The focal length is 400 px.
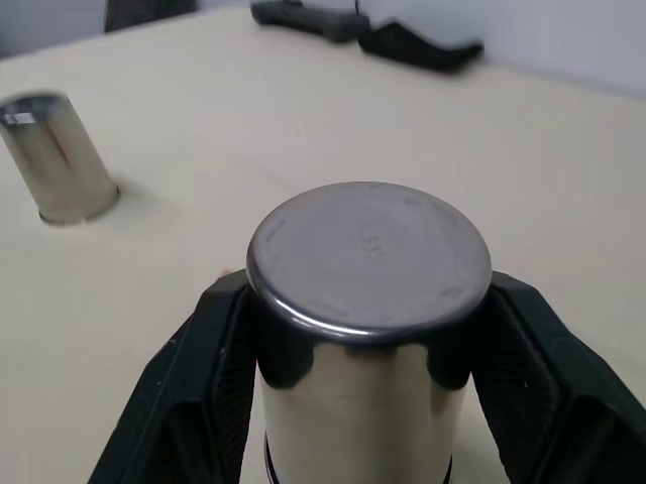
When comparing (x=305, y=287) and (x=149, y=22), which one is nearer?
(x=305, y=287)

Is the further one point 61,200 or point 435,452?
point 61,200

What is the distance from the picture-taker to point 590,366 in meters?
0.06

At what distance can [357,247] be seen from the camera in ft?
0.26

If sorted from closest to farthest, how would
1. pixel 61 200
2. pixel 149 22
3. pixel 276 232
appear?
pixel 276 232, pixel 61 200, pixel 149 22

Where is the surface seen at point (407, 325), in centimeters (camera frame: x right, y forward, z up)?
(1.4, 6.4, -1.3)

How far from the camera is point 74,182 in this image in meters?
0.27

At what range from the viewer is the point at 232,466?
6.9 centimetres

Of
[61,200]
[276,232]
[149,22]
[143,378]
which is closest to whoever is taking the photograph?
[143,378]

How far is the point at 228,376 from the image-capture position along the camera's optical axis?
0.215 feet

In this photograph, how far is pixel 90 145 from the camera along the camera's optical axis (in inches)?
10.87

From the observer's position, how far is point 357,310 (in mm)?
67

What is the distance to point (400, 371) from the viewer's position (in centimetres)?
6.7

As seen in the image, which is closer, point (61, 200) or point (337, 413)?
point (337, 413)

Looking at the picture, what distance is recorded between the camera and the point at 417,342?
65 millimetres

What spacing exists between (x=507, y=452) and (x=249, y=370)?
51mm

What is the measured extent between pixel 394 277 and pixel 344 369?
1.9 cm

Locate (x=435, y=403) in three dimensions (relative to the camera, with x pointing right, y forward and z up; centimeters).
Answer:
(2.3, 7.7, -3.2)

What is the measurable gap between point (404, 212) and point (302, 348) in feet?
0.13

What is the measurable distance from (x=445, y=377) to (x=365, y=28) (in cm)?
62.8

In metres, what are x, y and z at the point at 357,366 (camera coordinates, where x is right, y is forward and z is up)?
(0.007, 0.066, -0.021)
